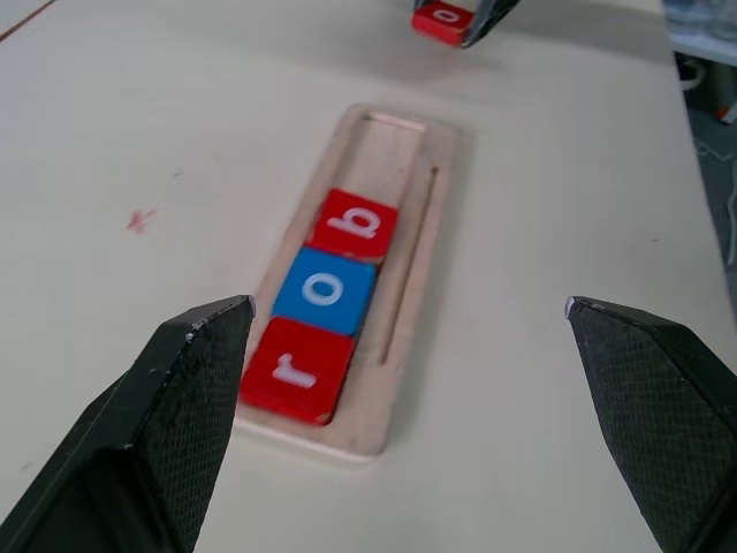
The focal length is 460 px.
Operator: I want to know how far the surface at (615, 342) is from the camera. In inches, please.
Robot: 3.2 inches.
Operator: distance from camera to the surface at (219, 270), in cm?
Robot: 17.7 centimetres.
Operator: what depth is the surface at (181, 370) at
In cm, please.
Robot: 6.6 centimetres.
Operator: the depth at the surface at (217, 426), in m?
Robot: 0.080 metres.
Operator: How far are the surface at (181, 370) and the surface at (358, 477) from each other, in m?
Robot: 0.094 metres.
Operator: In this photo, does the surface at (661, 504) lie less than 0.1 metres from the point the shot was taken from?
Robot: Yes.
